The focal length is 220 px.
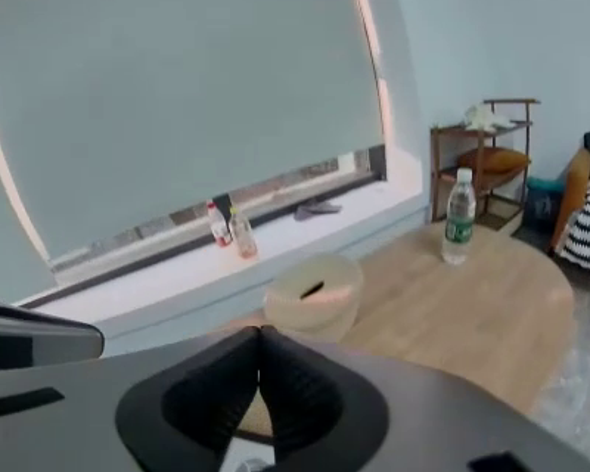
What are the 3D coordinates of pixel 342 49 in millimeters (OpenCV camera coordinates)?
(281, -937, 925)

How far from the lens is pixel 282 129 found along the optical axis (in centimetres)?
96.9

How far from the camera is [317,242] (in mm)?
993

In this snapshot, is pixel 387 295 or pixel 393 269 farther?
pixel 393 269

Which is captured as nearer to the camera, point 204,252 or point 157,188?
point 157,188

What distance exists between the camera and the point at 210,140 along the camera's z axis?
85.0 cm

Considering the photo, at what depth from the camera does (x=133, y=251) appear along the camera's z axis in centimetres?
104.5

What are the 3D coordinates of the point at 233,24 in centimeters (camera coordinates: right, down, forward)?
(-22.6, -89.3, 68.0)

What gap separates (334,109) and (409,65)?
453 millimetres

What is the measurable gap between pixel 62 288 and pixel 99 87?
110.3 cm

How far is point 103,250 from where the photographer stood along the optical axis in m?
1.00

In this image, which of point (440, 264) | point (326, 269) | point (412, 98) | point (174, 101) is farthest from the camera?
point (412, 98)

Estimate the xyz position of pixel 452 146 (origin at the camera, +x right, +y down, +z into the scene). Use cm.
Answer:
(96.0, -50.4, 117.3)

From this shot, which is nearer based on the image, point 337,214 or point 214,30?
point 214,30

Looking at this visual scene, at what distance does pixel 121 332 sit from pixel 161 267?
0.36 metres

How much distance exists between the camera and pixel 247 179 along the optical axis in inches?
38.93

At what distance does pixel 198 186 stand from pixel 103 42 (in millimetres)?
751

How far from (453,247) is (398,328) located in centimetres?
27.8

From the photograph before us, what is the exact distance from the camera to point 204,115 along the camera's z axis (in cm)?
79.8

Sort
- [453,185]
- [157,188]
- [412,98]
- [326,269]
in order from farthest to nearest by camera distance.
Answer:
1. [453,185]
2. [412,98]
3. [157,188]
4. [326,269]

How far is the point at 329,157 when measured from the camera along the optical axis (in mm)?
1136

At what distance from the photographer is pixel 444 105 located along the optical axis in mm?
1060

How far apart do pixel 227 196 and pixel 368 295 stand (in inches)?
29.79
